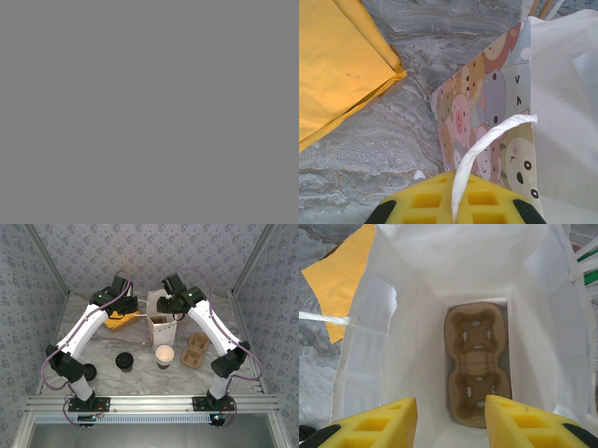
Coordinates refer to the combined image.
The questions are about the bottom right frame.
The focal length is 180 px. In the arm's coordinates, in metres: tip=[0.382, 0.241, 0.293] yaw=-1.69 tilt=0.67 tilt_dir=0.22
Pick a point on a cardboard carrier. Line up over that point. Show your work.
Cardboard carrier: at (476, 368)
Going straight down, the gripper lands at: (486, 379)
Gap right in the image ≈ -0.015 m
Gap up in the image ≈ 0.019 m
Image right, in the arm's axes = (cos(yaw), sin(yaw)) = (cos(-1.69), sin(-1.69)) = (-0.119, -0.993)
Image up, in the arm's axes = (-sin(yaw), cos(yaw)) = (0.993, -0.119)
Move = gap right × image right + gap up × image up = -0.015 × (-0.119, -0.993) + 0.019 × (0.993, -0.119) = (0.021, 0.013) m
Target = tip + move = (0.382, 0.241) + (0.021, 0.013) = (0.403, 0.254) m
Distance to move = √(0.021² + 0.013²) = 0.025 m
Lined up already (within 0.02 m)? 0.025 ≥ 0.02, so no
